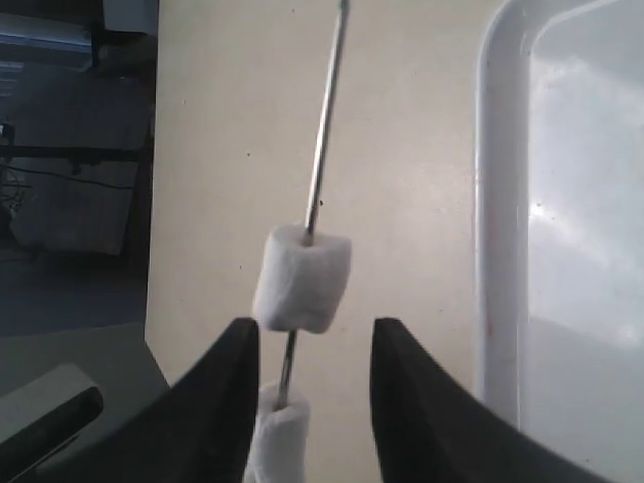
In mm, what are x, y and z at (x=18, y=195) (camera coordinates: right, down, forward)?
(-1033, -158, 1726)

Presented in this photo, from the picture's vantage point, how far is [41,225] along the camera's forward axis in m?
1.818

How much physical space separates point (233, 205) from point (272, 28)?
17.2 centimetres

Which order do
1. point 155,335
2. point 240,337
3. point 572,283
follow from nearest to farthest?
1. point 240,337
2. point 572,283
3. point 155,335

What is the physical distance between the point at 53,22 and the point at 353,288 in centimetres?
219.3

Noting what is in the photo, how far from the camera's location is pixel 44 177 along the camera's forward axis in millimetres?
1657

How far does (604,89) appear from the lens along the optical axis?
0.552ft

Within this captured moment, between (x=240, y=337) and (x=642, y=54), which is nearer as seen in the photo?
(x=240, y=337)

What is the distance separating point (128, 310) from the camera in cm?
179.3

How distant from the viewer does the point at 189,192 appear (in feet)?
2.115

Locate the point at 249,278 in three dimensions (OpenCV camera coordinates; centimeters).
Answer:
(-6.5, 3.3, 45.9)

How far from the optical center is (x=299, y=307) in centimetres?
12.6

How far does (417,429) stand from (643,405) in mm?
120

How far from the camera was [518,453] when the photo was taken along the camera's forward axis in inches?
2.70

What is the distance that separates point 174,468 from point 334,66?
0.300m

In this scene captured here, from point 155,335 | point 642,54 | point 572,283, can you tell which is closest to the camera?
point 642,54

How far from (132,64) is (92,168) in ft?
1.770

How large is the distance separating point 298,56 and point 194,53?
30.9 cm

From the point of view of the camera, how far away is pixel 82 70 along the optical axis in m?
1.981

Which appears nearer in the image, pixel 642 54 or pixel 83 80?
pixel 642 54

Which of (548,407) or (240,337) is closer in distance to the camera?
(240,337)

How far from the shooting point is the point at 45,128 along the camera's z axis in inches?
66.19

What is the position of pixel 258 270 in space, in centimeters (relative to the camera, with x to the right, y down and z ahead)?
(-5.5, 2.5, 44.2)
